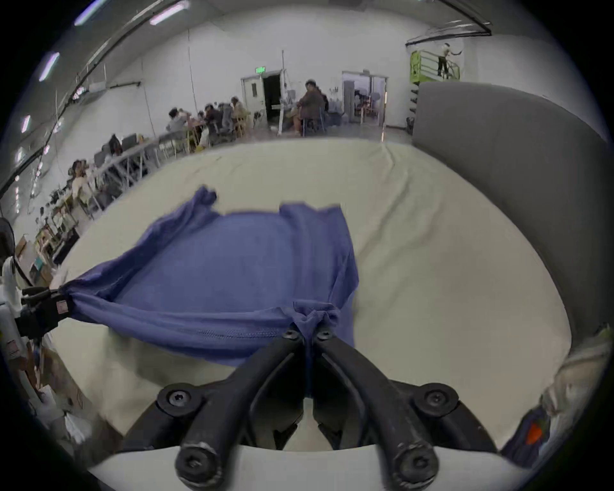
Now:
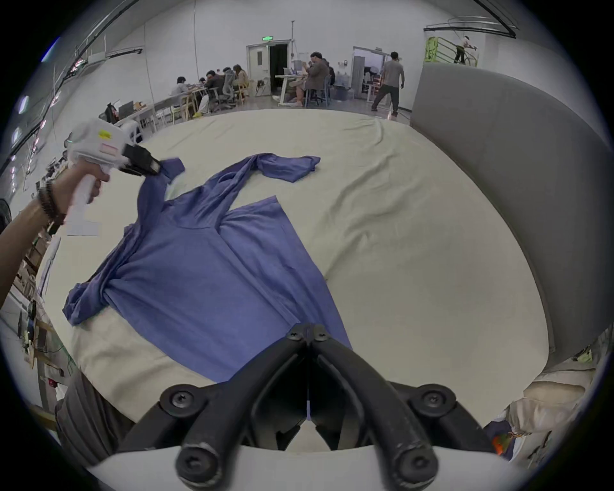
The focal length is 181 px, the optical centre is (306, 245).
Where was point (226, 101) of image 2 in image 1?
[225, 134]
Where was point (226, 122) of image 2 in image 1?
[236, 156]
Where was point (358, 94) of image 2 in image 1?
[352, 118]
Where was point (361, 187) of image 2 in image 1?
[392, 217]
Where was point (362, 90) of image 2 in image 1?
[354, 114]
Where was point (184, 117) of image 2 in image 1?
[186, 150]
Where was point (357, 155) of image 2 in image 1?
[377, 183]
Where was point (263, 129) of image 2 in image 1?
[277, 161]
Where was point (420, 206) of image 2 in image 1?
[446, 229]
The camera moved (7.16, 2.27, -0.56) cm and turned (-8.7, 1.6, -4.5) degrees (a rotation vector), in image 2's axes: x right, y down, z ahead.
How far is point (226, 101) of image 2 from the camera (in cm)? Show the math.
In image 1: (225, 134)
Lens distortion: too large to triangulate
Depth ≈ 328.6 cm
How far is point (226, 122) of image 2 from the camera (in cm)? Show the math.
In image 1: (236, 156)
Lens distortion: too large to triangulate
Depth ≈ 76.4 cm
